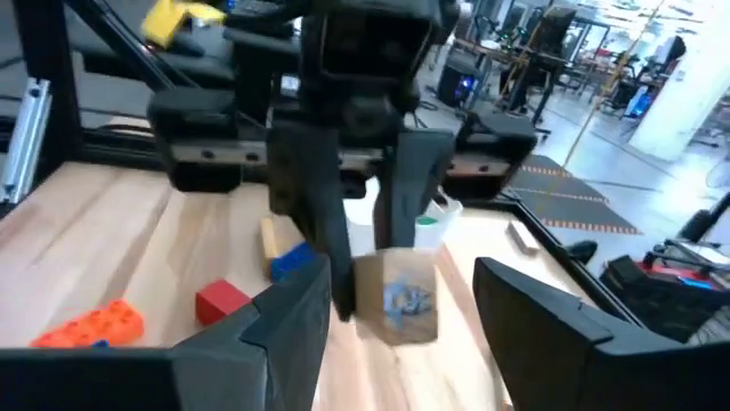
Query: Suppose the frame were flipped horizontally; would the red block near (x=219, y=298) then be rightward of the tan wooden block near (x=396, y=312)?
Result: yes
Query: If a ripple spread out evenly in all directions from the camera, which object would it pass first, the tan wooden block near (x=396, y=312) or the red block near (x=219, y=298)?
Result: the tan wooden block
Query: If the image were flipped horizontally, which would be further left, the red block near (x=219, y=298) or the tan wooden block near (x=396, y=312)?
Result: the tan wooden block
